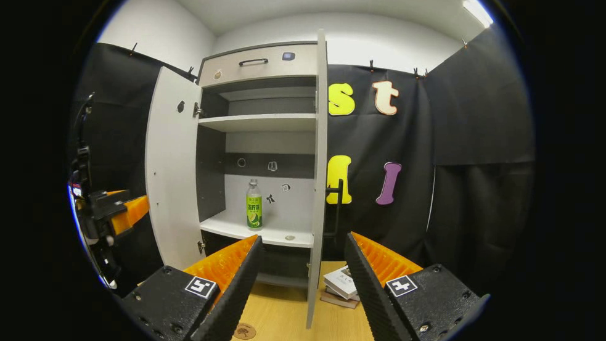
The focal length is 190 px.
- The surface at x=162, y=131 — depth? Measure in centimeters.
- 44.1 cm.
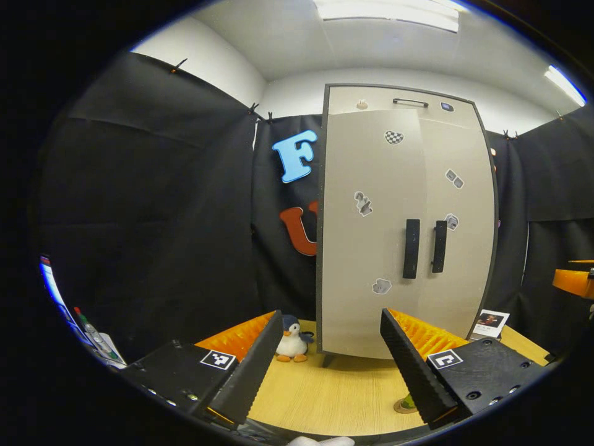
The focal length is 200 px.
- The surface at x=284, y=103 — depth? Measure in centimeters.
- 153.0 cm.
